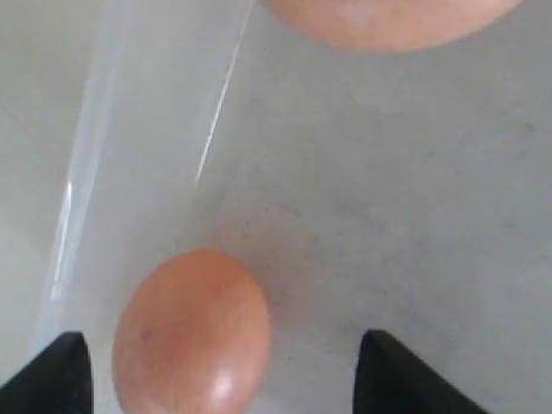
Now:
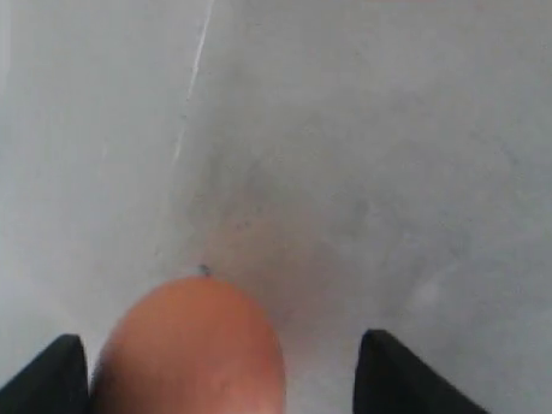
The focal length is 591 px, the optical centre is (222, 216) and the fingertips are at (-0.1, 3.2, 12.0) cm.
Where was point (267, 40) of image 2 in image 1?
[279, 79]
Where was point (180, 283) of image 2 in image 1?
[194, 253]
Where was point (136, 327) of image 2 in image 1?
[154, 287]
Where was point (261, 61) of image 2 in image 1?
[273, 95]
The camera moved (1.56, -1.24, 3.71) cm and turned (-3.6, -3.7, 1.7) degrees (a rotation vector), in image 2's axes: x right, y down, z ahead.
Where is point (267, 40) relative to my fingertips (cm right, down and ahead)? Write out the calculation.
In image 1: (279, 79)
Lens distortion: small
Without the rotation = (279, 79) rotated by (3.6, 3.7, -1.7) degrees = (314, 36)
Disparity in x = 314 - 267 = 47 px
Pixels from centre = 314 - 222 = 92 px
Depth = (focal length * move right - pixels from centre * move ahead) / disparity = (591 * 1.56 - 92 * 3.71) / 47 = (921.96 - 341.32) / 47 = 580.64 / 47 = 12.4 cm
Right of the camera = (x - centre x) * depth / focal length = (267 - 222) * 12.4 / 591 = 0.9 cm
Down from the camera = (y - centre y) * depth / focal length = (40 - 216) * 12.4 / 591 = -3.7 cm
Offset = (right, down, depth) - fingertips = (0.9, -3.7, 12.4) - (-0.1, 3.2, 12.0) = (1.0, -6.9, 0.4) cm
Between the fingers? no
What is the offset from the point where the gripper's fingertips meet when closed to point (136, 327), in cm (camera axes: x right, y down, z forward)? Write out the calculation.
In image 1: (154, 287)
Lens distortion: small
Without the rotation = (154, 287) rotated by (3.6, 3.7, -1.7) degrees = (194, 251)
Disparity in y = 251 - 327 = -76 px
Pixels from centre = 251 - 216 = 35 px
Depth = (focal length * move down - pixels from centre * move ahead) / disparity = (591 * (-1.24) - 35 * 3.71) / (-76) = (-732.84 - 129.85) / (-76) = -862.69 / (-76) = 11.4 cm
Right of the camera = (x - centre x) * depth / focal length = (136 - 222) * 11.4 / 591 = -1.7 cm
Down from the camera = (y - centre y) * depth / focal length = (327 - 216) * 11.4 / 591 = 2.1 cm
Offset = (right, down, depth) - fingertips = (-1.7, 2.1, 11.4) - (-0.1, 3.2, 12.0) = (-1.6, -1.1, -0.6) cm
Between the fingers? maybe
